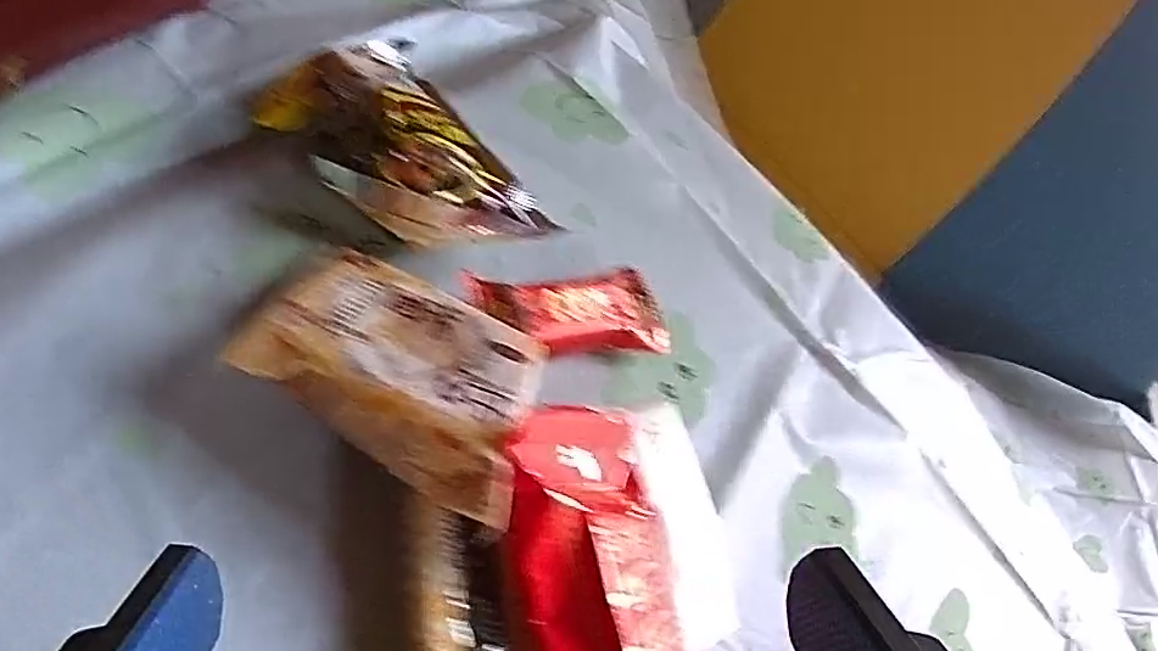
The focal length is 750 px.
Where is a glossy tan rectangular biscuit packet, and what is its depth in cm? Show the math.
Pixel: (402, 365)
Endpoints: (268, 300), (508, 434)
Size in pixels = √((508 − 268)² + (434 − 300)²) = 275 px
Actual size ≈ 7.0 cm
Depth = focal length × actual size ÷ size in pixels = 750 × 7.0 ÷ 275 = 19.1 cm
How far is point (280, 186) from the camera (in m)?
0.244
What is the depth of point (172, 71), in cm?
25.0
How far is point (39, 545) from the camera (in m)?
0.147
